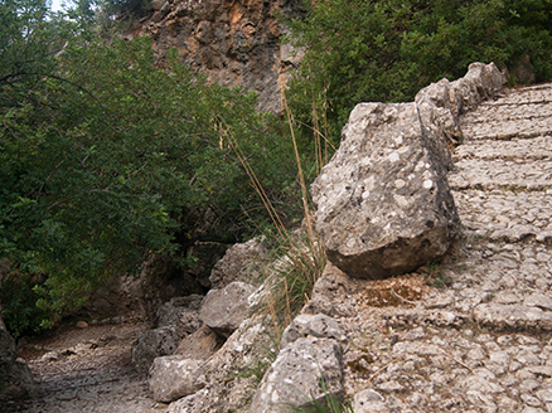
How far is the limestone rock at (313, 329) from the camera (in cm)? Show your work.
Opposite edges: (280, 342), (346, 336)
True span: about 37.2 cm
Apparent span = sqrt((346 - 280)^2 + (342 - 336)^2) = 66 px
Focal length: about 540 px
Distance from the camera = focal length * true span / apparent span = 540 * 37.2 / 66 = 304.4 cm
